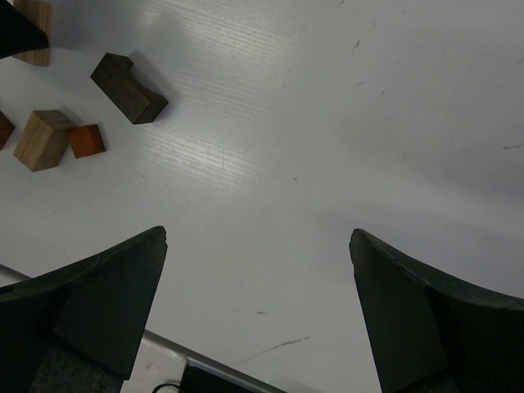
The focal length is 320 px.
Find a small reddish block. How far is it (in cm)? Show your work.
Pixel: (86, 139)
Edge pixels: (70, 144), (102, 135)
Apparent size = sqrt((102 - 70)^2 + (144 - 135)^2) = 33 px
Physical size ≈ 3.4 cm
Distance from the camera = focal length * physical size / apparent size = 320 * 3.4 / 33 = 33.0 cm
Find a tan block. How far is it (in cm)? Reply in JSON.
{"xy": [43, 139], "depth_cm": 32.2}
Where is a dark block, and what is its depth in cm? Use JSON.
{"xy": [129, 87], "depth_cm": 28.6}
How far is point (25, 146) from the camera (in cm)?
33.0
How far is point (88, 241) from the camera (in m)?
0.383
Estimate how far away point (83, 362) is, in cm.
8.6
